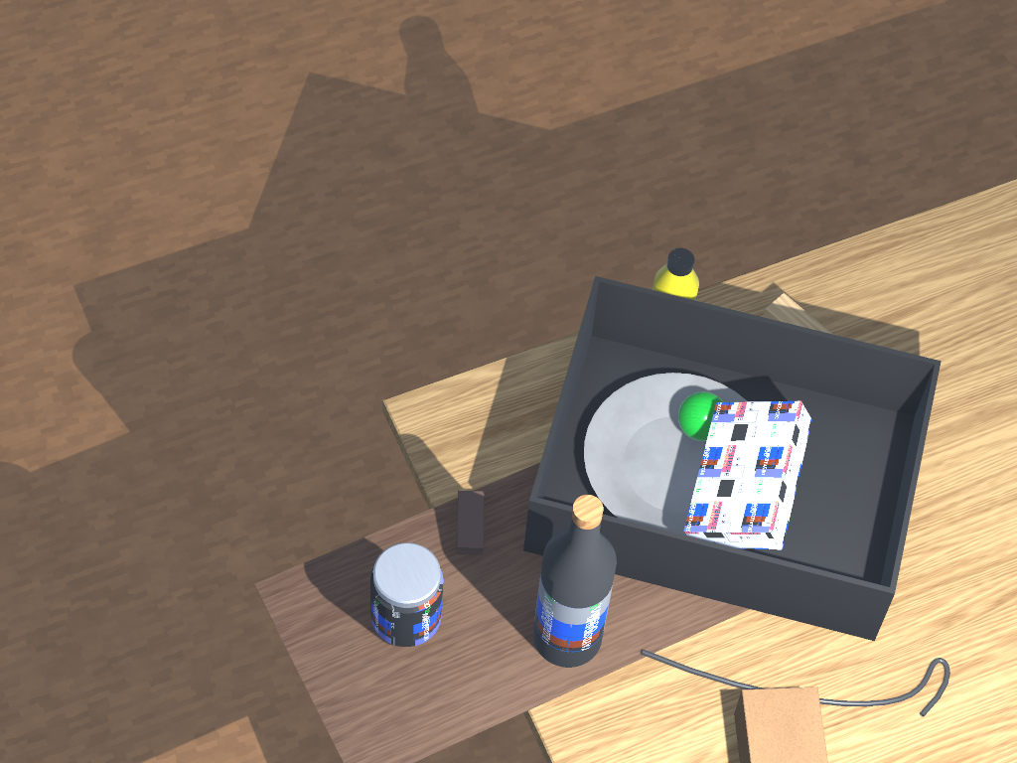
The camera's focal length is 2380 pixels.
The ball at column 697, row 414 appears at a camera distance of 2.69 meters.
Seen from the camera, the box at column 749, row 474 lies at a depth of 2.60 meters.
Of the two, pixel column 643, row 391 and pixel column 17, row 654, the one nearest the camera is pixel column 643, row 391.
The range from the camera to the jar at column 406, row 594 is 2.50 meters.
